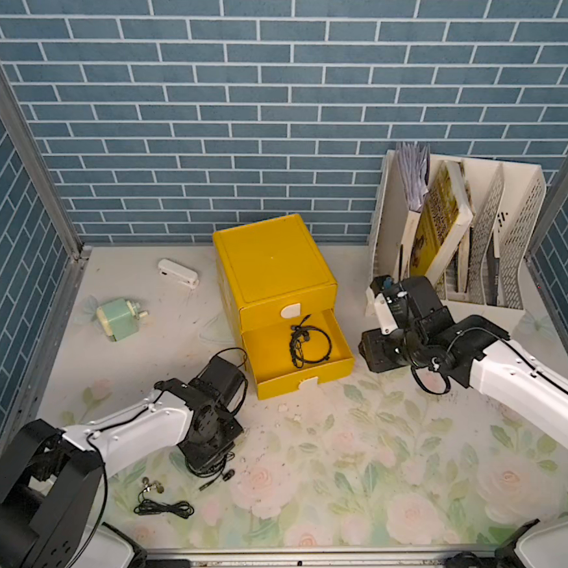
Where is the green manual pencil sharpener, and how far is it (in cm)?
(119, 319), 100.2 cm
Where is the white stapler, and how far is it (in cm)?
(187, 276), 113.3 cm
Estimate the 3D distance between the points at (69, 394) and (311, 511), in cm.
53.0
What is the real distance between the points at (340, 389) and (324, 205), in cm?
45.8
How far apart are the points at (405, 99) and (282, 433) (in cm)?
70.9
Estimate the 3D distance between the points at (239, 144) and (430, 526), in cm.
83.6
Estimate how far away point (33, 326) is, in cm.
107.8
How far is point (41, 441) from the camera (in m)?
0.462
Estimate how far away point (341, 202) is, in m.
1.164
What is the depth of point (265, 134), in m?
1.030
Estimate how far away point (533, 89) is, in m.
0.955
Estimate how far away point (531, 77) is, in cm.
93.5
